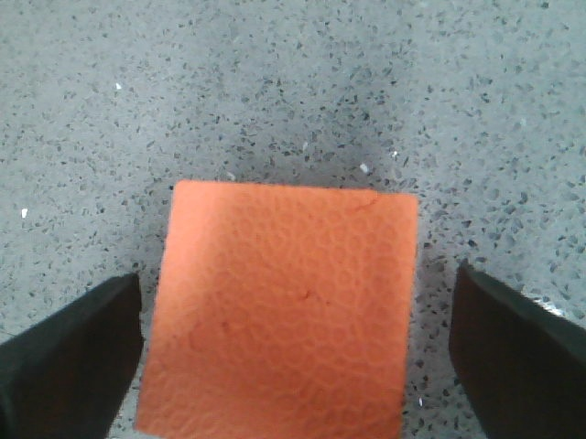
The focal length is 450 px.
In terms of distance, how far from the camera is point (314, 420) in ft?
0.305

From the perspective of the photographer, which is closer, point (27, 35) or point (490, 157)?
point (490, 157)

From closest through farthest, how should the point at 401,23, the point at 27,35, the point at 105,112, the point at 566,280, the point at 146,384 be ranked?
the point at 146,384
the point at 566,280
the point at 401,23
the point at 105,112
the point at 27,35

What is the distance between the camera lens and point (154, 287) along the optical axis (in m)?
0.175

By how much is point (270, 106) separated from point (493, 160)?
0.085m

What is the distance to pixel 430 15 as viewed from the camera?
0.560 feet

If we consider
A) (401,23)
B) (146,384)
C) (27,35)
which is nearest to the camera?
(146,384)

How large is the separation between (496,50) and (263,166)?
0.310ft

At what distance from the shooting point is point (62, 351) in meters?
0.073

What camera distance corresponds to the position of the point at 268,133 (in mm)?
177

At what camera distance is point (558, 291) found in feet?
0.465

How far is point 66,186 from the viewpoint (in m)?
0.195

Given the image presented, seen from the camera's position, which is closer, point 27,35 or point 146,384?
point 146,384

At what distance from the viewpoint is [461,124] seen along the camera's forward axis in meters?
0.159

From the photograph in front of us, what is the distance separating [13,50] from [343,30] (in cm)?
16.1

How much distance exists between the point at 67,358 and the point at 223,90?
5.21 inches

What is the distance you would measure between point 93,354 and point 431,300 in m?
0.107

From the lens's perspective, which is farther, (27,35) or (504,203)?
(27,35)

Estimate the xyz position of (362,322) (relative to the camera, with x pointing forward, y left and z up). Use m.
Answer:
(0.095, -0.014, -0.026)

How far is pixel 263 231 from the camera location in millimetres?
104

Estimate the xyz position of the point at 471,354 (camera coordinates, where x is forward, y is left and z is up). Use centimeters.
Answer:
(9.6, -3.8, -3.3)

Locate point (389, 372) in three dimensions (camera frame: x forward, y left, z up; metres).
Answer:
(0.091, -0.019, -0.035)

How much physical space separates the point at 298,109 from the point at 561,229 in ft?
0.329
